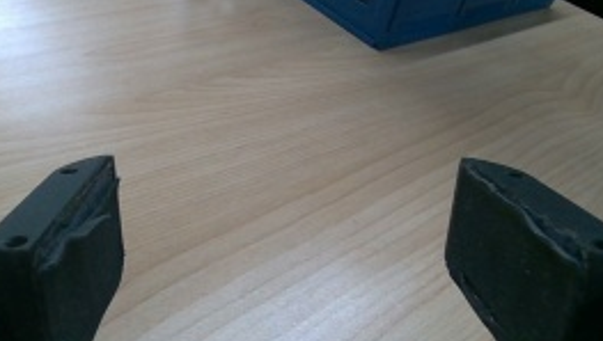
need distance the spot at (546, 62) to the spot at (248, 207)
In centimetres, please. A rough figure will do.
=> about 30 cm
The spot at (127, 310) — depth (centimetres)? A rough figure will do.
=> about 18 cm
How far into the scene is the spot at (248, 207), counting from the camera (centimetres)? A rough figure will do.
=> about 23 cm
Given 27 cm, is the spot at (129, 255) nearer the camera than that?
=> yes
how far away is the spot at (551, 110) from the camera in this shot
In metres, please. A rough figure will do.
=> about 0.36 m
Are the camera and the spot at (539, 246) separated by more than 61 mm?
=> yes
